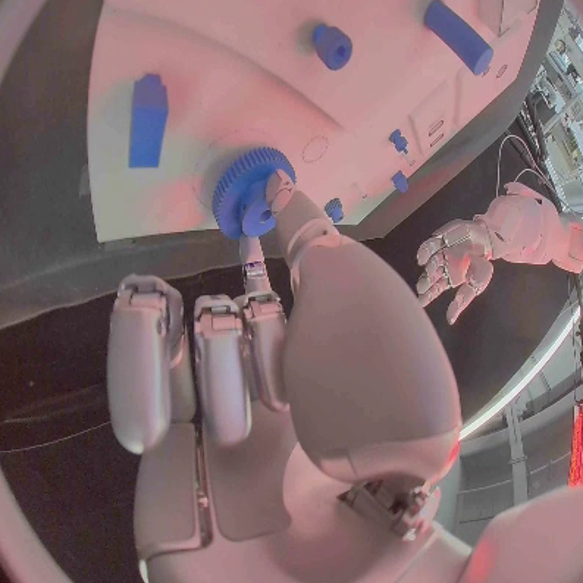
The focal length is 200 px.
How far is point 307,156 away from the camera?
14.4cm

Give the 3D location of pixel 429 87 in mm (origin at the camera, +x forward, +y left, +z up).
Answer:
(113, -124, 147)

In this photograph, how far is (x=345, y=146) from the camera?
0.501 feet

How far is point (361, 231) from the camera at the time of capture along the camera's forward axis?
41.9 cm

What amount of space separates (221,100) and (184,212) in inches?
2.78

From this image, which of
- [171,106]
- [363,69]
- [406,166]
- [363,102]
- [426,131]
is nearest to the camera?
[171,106]

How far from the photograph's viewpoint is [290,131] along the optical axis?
4.49 inches

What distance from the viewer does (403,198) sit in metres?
0.377

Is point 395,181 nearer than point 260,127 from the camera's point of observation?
No

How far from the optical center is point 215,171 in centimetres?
11.2

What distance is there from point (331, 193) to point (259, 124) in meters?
0.133

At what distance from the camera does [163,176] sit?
9.3cm

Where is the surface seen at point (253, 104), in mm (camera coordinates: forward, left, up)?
(86, 22, 79)

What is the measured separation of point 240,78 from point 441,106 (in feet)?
0.708

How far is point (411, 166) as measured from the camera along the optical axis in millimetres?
252

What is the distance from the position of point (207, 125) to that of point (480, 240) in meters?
0.368

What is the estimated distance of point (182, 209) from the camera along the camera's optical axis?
12.2 cm

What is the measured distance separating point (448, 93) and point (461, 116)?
0.085m

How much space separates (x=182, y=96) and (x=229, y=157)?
0.154ft

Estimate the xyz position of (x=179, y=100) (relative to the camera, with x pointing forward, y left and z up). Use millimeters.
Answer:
(65, 52, 67)

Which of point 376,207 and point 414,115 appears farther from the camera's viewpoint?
point 376,207

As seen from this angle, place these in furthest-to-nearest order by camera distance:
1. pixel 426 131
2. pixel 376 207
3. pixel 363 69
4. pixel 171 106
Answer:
pixel 376 207 > pixel 426 131 > pixel 363 69 > pixel 171 106

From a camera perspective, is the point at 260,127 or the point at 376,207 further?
the point at 376,207
